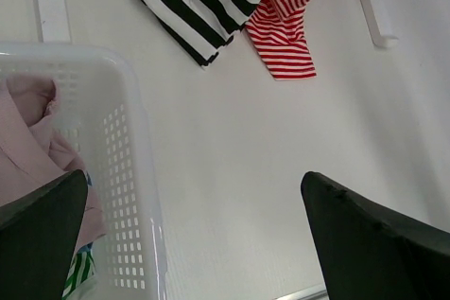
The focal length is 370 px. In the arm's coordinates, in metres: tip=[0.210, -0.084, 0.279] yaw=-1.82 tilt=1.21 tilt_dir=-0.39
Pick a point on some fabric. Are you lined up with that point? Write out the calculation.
Fabric: at (277, 22)
Spot straight below the gripper: (113, 218)
Error right in the picture ≈ 0.212 m
Error up in the picture ≈ 0.289 m
Picture right, in the arm's axes = (cos(yaw), sin(yaw)) = (cos(-1.82), sin(-1.82)) = (-0.247, -0.969)
Picture up, in the arm's axes = (-sin(yaw), cos(yaw)) = (0.969, -0.247)
Move = error right × picture right + error up × picture up = 0.212 × (-0.247, -0.969) + 0.289 × (0.969, -0.247) = (0.228, -0.277) m
New position = tip + move = (0.210, -0.084) + (0.228, -0.277) = (0.438, -0.361) m
Length of the move = √(0.228² + (-0.277)²) = 0.359 m
Lined up (within 0.02 m)? 0.359 ≥ 0.02, so no
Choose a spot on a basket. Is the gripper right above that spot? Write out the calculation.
Basket: at (102, 119)
Spot straight below the gripper: (113, 218)
Error right in the picture ≈ -0.020 m
Error up in the picture ≈ 0.097 m
Picture right, in the arm's axes = (cos(yaw), sin(yaw)) = (cos(-1.82), sin(-1.82)) = (-0.247, -0.969)
Picture up, in the arm's axes = (-sin(yaw), cos(yaw)) = (0.969, -0.247)
Move = error right × picture right + error up × picture up = -0.020 × (-0.247, -0.969) + 0.097 × (0.969, -0.247) = (0.099, -0.005) m
New position = tip + move = (0.210, -0.084) + (0.099, -0.005) = (0.309, -0.089) m
Length of the move = √(0.099² + (-0.005)²) = 0.099 m
Lined up (within 0.02 m)? 0.099 ≥ 0.02, so no
